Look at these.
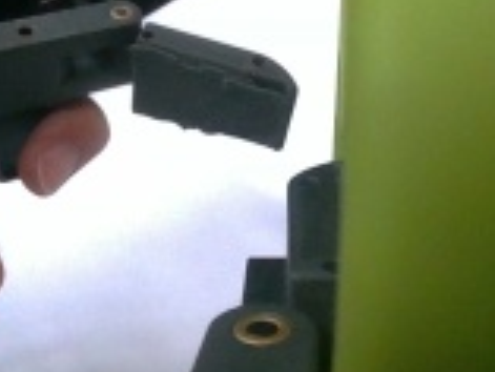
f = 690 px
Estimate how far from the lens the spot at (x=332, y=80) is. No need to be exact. Estimated at 43 centimeters.
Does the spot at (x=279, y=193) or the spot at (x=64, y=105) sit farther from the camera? That would be the spot at (x=279, y=193).
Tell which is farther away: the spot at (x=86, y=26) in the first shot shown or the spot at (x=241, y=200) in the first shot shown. The spot at (x=241, y=200) in the first shot shown is the farther one.
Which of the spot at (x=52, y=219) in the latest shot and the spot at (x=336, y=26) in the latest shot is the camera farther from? The spot at (x=336, y=26) in the latest shot is deeper.
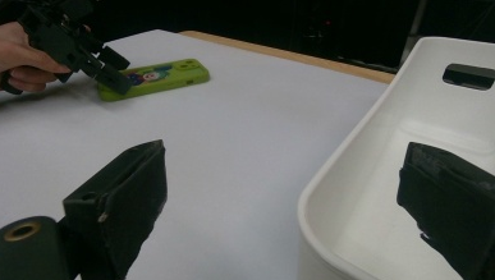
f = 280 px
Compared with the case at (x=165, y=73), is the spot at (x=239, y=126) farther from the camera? no
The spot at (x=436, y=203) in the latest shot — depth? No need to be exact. Maybe 7 centimeters.
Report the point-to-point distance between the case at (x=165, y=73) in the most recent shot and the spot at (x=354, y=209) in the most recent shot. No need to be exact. It's about 32 centimeters.
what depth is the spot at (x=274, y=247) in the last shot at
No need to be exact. Approximately 19 centimeters.
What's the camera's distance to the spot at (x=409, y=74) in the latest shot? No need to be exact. 23 centimeters, roughly.
